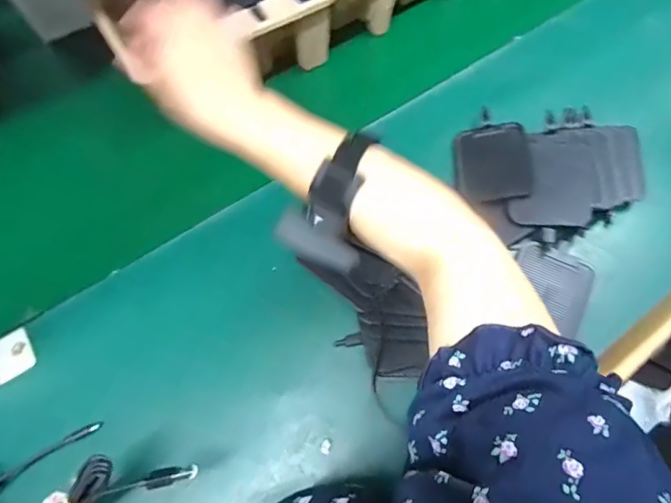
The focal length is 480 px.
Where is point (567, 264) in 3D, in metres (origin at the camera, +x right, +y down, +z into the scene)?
(0.235, 0.013, 0.465)

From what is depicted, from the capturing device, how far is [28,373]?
18.65 inches

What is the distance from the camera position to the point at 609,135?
0.484 m

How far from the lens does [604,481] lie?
0.583 ft

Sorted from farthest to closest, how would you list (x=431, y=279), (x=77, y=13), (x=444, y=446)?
(x=77, y=13), (x=431, y=279), (x=444, y=446)

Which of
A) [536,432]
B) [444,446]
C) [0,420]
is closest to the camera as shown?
[536,432]

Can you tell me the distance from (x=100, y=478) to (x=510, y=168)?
0.458 m

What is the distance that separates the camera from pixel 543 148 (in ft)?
1.590

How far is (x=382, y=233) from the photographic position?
1.129 ft

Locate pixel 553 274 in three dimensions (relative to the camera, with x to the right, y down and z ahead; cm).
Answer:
(22.1, 2.3, 46.6)

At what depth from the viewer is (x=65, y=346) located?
477mm

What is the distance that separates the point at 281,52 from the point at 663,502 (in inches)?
21.63

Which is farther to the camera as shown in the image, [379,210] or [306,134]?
[306,134]

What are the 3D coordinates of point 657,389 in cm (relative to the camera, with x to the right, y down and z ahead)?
(47.2, 20.2, 66.8)

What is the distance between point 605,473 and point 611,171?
1.246ft

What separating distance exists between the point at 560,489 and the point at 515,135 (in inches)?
16.04

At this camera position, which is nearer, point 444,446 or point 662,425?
point 444,446

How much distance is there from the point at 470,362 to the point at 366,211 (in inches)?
5.57

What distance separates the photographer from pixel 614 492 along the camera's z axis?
17.5 centimetres

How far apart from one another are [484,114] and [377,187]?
0.261m

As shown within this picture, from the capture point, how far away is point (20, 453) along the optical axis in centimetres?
44.8

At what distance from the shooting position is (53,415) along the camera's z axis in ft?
1.496

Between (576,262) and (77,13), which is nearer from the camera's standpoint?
(576,262)
